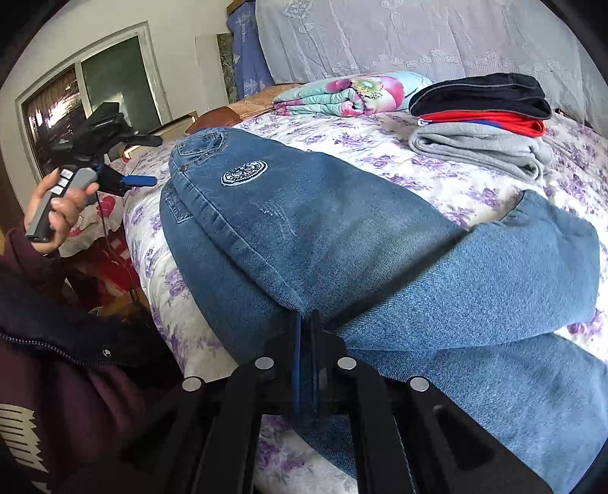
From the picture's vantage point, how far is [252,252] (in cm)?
15.0

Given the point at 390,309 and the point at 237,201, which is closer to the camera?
the point at 390,309

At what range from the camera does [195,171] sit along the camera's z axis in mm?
244

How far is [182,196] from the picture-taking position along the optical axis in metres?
0.237

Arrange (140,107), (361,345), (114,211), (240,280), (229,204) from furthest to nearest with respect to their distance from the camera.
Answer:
(140,107), (114,211), (229,204), (240,280), (361,345)

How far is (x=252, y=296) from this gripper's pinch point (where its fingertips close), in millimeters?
37

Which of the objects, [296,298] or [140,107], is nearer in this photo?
[296,298]

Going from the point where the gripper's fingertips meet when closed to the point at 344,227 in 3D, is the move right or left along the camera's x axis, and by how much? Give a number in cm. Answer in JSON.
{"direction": "right", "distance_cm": 2.4}

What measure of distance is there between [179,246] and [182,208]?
0.060m

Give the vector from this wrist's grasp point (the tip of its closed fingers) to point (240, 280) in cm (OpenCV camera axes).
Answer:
(-4.3, -2.2, 1.9)

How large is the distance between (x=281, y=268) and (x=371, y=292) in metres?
0.054

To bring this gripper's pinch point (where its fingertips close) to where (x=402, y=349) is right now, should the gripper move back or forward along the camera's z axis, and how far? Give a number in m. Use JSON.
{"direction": "back", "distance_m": 0.037}

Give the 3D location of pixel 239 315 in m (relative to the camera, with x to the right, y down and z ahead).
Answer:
(-0.040, 0.034, 0.134)

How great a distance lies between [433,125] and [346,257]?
301 mm

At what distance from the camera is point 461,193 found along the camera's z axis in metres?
0.203

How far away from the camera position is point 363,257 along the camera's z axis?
0.128 metres

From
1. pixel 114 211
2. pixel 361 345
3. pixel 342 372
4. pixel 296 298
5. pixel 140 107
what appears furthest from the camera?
pixel 140 107

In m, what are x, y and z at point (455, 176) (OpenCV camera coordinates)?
(0.188, -0.104, 0.238)

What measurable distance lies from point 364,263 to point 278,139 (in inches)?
16.91

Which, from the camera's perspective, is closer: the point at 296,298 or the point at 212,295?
the point at 296,298

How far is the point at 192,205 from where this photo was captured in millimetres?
218

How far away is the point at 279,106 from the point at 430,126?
64.4cm

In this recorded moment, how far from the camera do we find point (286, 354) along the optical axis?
0.283 ft

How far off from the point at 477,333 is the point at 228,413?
0.347 feet

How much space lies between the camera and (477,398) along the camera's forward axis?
72mm

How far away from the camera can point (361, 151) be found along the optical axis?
33.6 centimetres

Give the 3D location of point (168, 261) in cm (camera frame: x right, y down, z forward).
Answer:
(-14.5, 0.3, 21.8)
